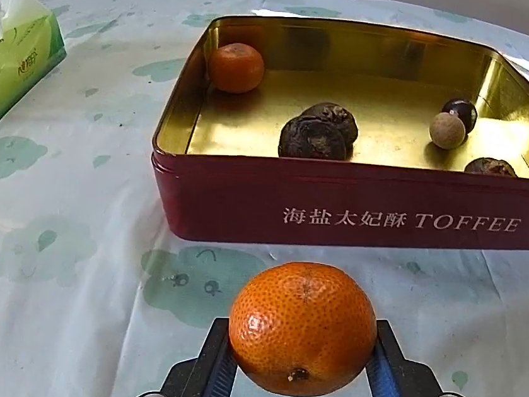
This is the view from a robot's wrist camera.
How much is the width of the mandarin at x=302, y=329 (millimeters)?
41 mm
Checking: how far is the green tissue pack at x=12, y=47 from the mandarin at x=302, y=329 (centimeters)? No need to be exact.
35 cm
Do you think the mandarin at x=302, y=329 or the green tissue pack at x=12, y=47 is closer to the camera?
the mandarin
